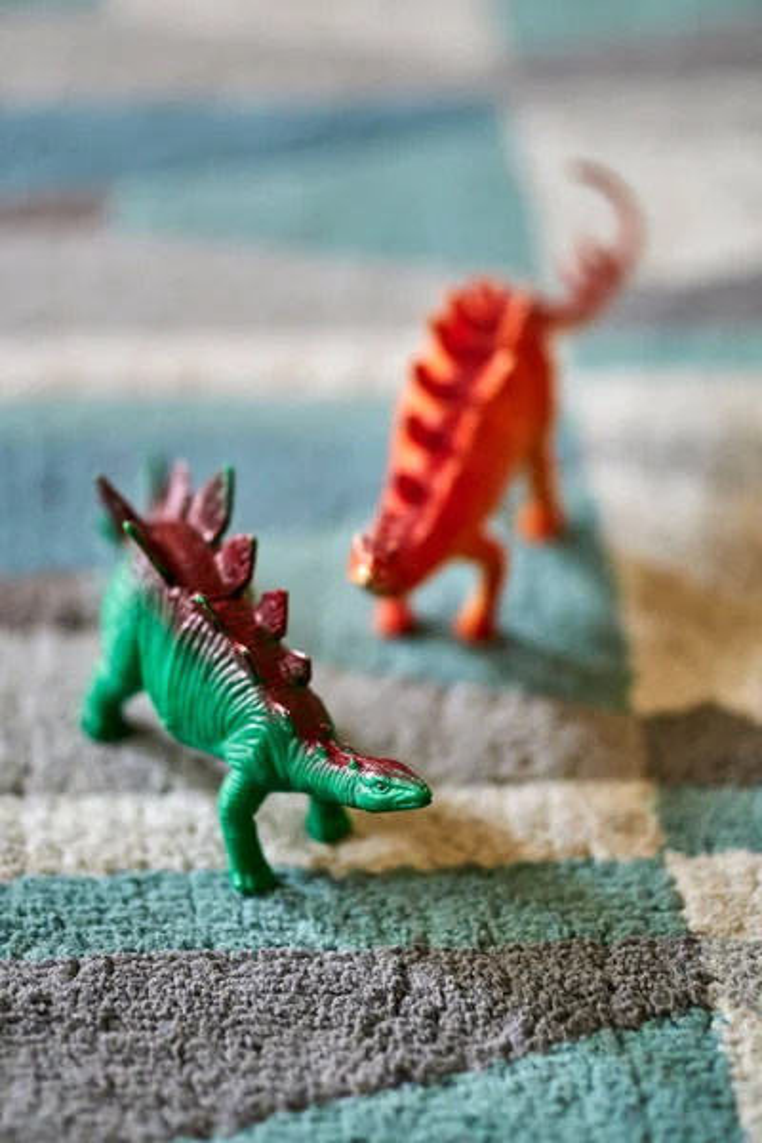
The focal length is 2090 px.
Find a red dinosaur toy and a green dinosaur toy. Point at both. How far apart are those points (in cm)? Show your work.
Red dinosaur toy: at (482, 429), depth ≈ 41.7 cm
Green dinosaur toy: at (227, 673), depth ≈ 36.6 cm
Gap across the image ≈ 6.6 cm
Depth gap = 41.7 − 36.6 = 5.1 cm
Straight-line distance = √(gap across the image² + depth gap²) = √(6.6² + 5.1²) = 8.3 cm
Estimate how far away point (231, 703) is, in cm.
36.6
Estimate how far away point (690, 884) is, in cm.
38.1
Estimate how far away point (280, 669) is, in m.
0.365
